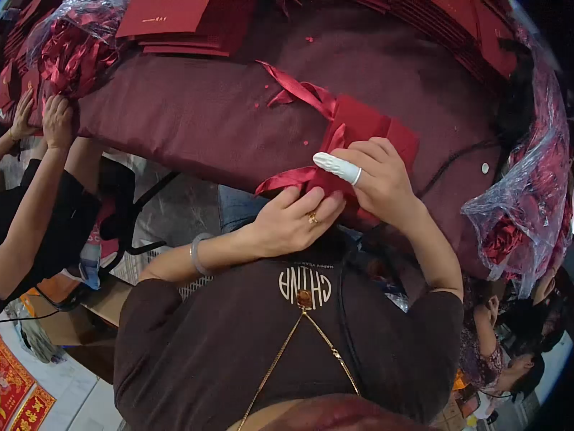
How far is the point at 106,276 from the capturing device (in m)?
0.617

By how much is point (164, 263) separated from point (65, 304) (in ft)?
2.008

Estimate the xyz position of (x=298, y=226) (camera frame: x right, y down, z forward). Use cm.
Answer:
(1.3, 1.2, 24.2)

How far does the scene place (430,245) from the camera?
0.885 feet

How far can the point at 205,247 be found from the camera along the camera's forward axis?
29.0 cm

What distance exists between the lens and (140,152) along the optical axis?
0.272 metres

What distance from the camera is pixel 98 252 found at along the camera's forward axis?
1.750 feet

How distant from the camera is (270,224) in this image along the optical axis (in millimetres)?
260

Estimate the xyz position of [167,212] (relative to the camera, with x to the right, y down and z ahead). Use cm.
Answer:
(-66.3, -2.0, 109.6)

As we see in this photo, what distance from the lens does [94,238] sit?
20.19 inches

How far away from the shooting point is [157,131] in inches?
10.37

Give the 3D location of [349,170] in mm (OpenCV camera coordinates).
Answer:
(64, -45, 214)

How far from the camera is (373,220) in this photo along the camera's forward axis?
0.325 meters
